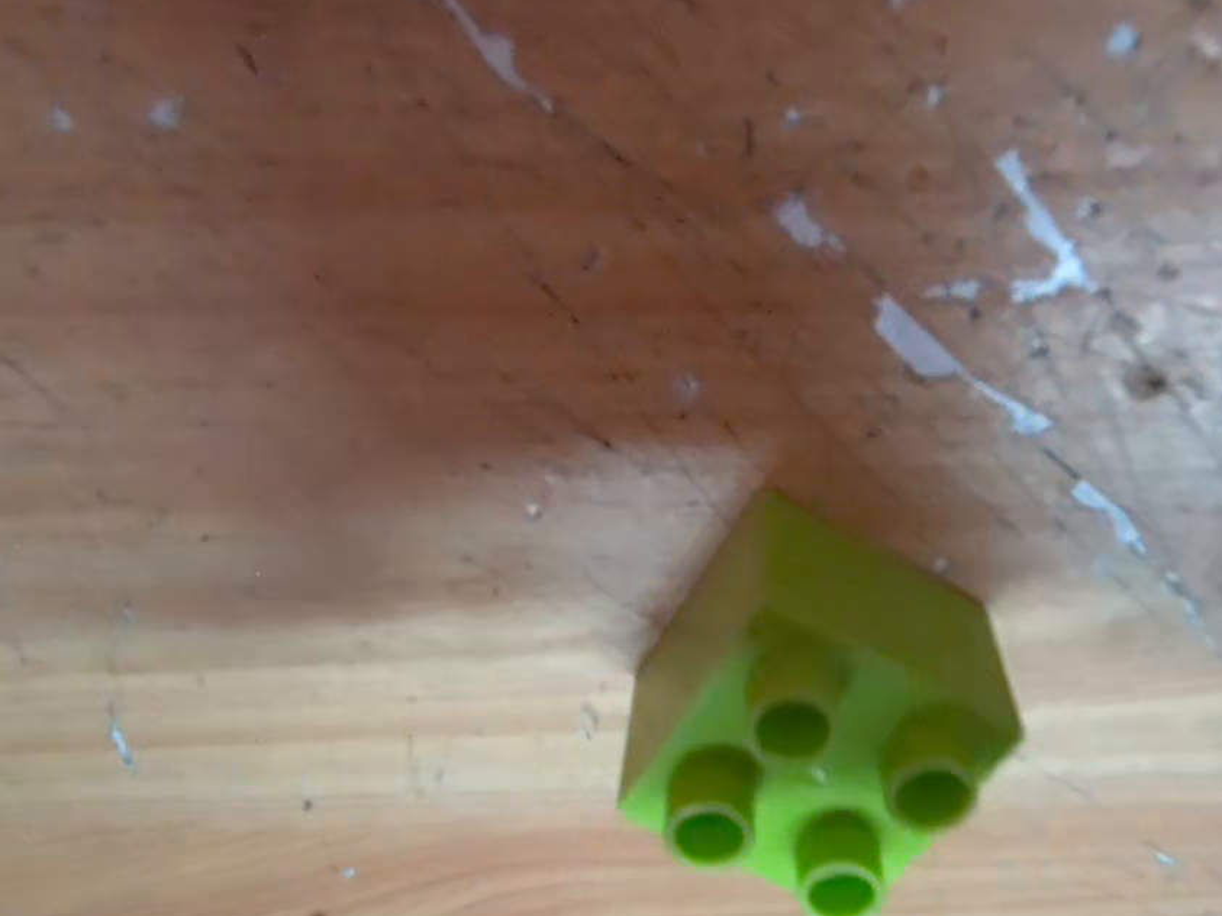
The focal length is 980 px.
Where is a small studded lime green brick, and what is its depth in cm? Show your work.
Position in the image: (821, 741)
Endpoints: (719, 870), (920, 568)
Size in pixels = sqrt((920 - 719)^2 + (870 - 568)^2) = 363 px
Actual size ≈ 3.7 cm
Distance from the camera = focal length * actual size / size in pixels = 980 * 3.7 / 363 = 10.0 cm
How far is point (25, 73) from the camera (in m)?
0.089
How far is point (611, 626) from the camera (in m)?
0.118
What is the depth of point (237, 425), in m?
0.105
